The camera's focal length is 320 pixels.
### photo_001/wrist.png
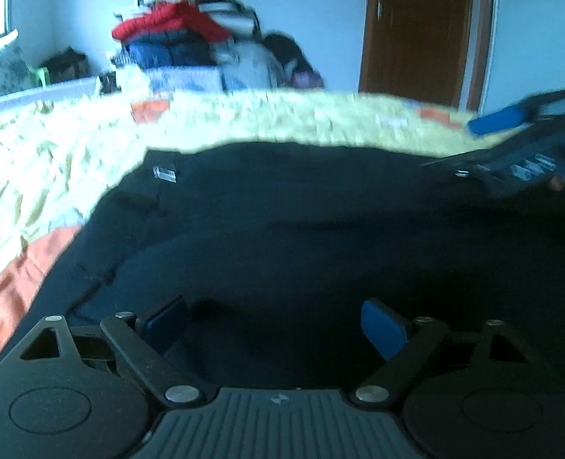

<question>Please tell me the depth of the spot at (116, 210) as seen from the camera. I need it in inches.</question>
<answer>9.6 in.</answer>
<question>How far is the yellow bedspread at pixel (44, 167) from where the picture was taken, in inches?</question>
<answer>12.8 in.</answer>
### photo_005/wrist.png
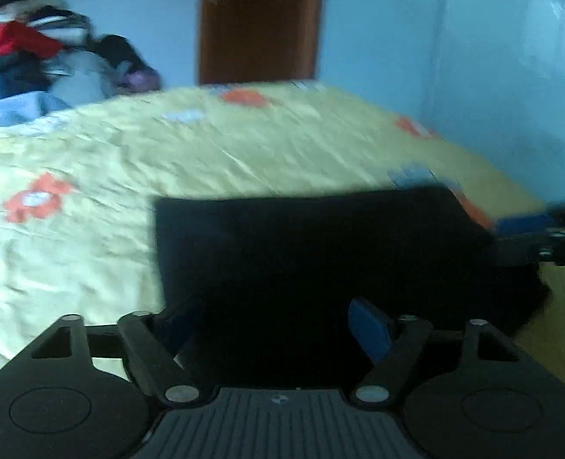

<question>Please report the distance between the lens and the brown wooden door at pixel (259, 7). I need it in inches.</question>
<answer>77.0 in.</answer>
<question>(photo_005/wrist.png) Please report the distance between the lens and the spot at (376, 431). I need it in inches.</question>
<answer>1.9 in.</answer>
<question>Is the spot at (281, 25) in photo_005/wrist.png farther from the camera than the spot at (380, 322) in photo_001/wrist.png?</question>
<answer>Yes.</answer>
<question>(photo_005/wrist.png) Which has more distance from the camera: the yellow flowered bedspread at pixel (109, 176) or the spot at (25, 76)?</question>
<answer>The spot at (25, 76).</answer>
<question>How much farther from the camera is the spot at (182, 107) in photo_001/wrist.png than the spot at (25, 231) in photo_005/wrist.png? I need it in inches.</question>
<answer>13.0 in.</answer>
